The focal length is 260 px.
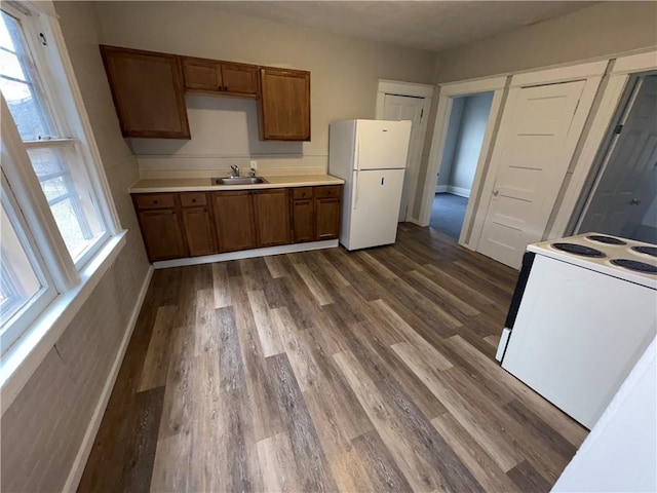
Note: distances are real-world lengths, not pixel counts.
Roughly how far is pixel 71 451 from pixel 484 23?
14.7ft

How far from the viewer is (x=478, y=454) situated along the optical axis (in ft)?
4.16

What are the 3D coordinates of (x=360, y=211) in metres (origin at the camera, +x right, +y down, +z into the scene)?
(0.40, -0.44, 3.24)

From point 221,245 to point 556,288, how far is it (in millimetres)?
2936

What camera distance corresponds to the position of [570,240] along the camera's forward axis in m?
1.63

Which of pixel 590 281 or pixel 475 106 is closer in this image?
pixel 590 281

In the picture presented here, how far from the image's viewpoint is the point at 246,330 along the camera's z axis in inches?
79.7

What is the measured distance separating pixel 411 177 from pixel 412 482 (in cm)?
401

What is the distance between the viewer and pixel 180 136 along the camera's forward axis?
2.67 metres

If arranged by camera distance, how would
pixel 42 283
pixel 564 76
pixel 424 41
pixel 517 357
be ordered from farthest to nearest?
pixel 424 41 → pixel 564 76 → pixel 517 357 → pixel 42 283

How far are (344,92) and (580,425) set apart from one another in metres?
3.84

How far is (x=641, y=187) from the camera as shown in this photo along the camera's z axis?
9.36 feet

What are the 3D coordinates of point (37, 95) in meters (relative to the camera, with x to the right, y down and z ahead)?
(-1.61, -0.84, 1.44)

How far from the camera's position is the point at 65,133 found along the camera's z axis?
160cm

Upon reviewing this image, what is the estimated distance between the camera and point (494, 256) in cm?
332

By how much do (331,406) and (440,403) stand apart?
0.64 metres

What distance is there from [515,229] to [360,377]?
2.64 m

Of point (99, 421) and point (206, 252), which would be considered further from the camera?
point (206, 252)

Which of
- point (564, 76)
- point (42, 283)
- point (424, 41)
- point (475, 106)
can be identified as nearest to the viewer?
point (42, 283)

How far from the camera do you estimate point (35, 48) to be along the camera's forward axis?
142 centimetres

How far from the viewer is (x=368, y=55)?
11.2 feet

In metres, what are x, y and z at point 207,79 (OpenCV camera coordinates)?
(-1.21, -1.67, 2.60)

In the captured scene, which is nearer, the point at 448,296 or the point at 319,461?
the point at 319,461
